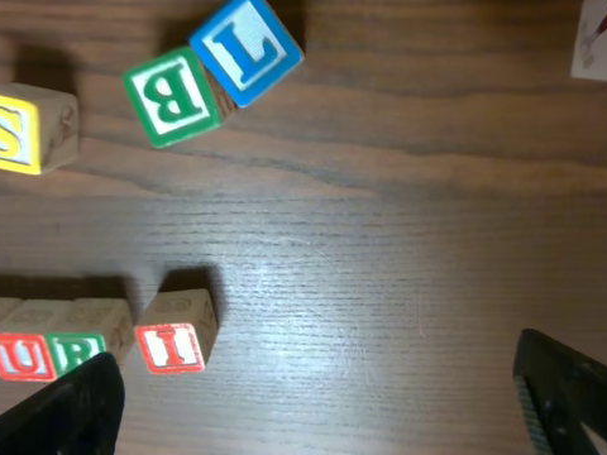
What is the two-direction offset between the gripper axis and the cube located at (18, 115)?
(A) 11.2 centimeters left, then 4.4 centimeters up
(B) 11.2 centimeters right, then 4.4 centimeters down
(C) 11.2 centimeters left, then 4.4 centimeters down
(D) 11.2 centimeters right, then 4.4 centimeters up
A
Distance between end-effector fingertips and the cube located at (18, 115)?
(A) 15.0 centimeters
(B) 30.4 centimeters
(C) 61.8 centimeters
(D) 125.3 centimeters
A
